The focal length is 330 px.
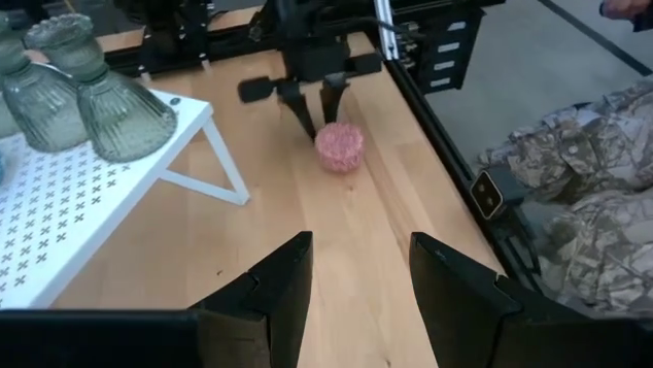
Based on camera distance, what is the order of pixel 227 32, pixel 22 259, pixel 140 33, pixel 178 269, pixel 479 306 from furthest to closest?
1. pixel 140 33
2. pixel 227 32
3. pixel 178 269
4. pixel 22 259
5. pixel 479 306

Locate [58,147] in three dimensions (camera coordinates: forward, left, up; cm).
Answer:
(27.7, 22.3, 3.0)

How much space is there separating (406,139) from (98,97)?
35.8 cm

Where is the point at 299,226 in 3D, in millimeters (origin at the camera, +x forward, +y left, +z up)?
(396, 32, -50)

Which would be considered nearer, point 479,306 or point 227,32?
point 479,306

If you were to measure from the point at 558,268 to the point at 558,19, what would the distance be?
2.450 m

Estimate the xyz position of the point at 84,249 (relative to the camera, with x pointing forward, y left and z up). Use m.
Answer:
(0.225, 0.164, -0.045)

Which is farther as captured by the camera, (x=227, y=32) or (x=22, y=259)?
(x=227, y=32)

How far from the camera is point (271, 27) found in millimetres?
624

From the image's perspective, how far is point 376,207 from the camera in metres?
0.403

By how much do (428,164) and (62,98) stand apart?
38.9cm

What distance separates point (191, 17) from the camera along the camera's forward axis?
1.936 ft

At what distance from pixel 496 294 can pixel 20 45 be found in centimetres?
33.5

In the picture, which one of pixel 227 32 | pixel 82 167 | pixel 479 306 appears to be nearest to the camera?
pixel 479 306

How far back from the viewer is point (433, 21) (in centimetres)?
64.9

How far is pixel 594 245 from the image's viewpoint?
332 millimetres

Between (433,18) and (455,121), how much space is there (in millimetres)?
1074

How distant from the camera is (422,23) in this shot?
65.5cm

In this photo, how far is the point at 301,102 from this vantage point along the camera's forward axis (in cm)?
42.6

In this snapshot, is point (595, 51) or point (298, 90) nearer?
point (298, 90)

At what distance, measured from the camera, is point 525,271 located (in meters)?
0.341

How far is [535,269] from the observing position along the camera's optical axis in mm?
341

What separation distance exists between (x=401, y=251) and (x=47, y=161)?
33.9cm
